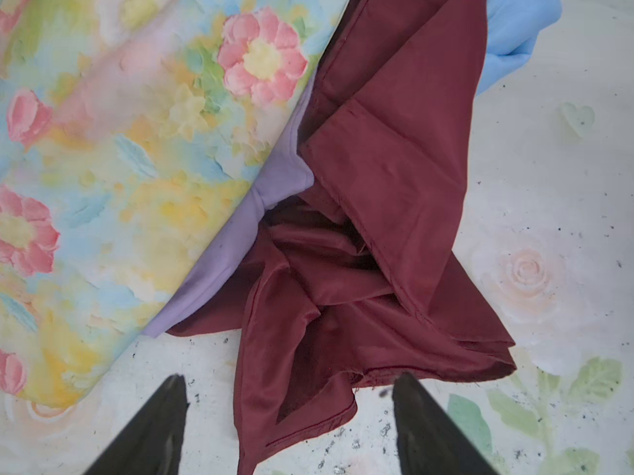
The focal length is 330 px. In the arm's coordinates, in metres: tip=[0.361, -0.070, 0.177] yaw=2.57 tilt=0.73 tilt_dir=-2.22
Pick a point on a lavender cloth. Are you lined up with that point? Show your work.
Lavender cloth: at (280, 180)
Spot straight below the gripper: (276, 349)
Gap right in the image ≈ 0.002 m
Gap up in the image ≈ 0.099 m
Image right, in the arm's axes = (cos(yaw), sin(yaw)) = (cos(2.57), sin(2.57)) = (-0.841, 0.541)
Image up, in the arm's axes = (-sin(yaw), cos(yaw)) = (-0.541, -0.841)
Move = gap right * image right + gap up * image up = 0.002 * (-0.841, 0.541) + 0.099 * (-0.541, -0.841) = (-0.055, -0.082) m
Target = tip + move = (0.361, -0.070) + (-0.055, -0.082) = (0.306, -0.152) m
Length of the move = sqrt((-0.055)^2 + (-0.082)^2) = 0.099 m
Lined up (within 0.02 m)? 0.099 >= 0.02, so no
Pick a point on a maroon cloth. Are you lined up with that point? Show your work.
Maroon cloth: at (392, 154)
Spot straight below the gripper: (276, 349)
Gap right in the image ≈ 0.071 m
Gap up in the image ≈ 0.108 m
Image right, in the arm's axes = (cos(yaw), sin(yaw)) = (cos(2.57), sin(2.57)) = (-0.841, 0.541)
Image up, in the arm's axes = (-sin(yaw), cos(yaw)) = (-0.541, -0.841)
Move = gap right * image right + gap up * image up = 0.071 * (-0.841, 0.541) + 0.108 * (-0.541, -0.841) = (-0.118, -0.052) m
Target = tip + move = (0.361, -0.070) + (-0.118, -0.052) = (0.243, -0.122) m
Length of the move = sqrt((-0.118)^2 + (-0.052)^2) = 0.129 m
Lined up (within 0.02 m)? 0.129 >= 0.02, so no
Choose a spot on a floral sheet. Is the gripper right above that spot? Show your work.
Floral sheet: at (63, 129)
Spot straight below the gripper: (276, 349)
Gap right in the image ≈ -0.108 m
Gap up in the image ≈ 0.104 m
Image right, in the arm's axes = (cos(yaw), sin(yaw)) = (cos(2.57), sin(2.57)) = (-0.841, 0.541)
Image up, in the arm's axes = (-sin(yaw), cos(yaw)) = (-0.541, -0.841)
Move = gap right * image right + gap up * image up = -0.108 * (-0.841, 0.541) + 0.104 * (-0.541, -0.841) = (0.035, -0.146) m
Target = tip + move = (0.361, -0.070) + (0.035, -0.146) = (0.396, -0.216) m
Length of the move = sqrt(0.035^2 + (-0.146)^2) = 0.150 m
Lined up (within 0.02 m)? 0.150 >= 0.02, so no
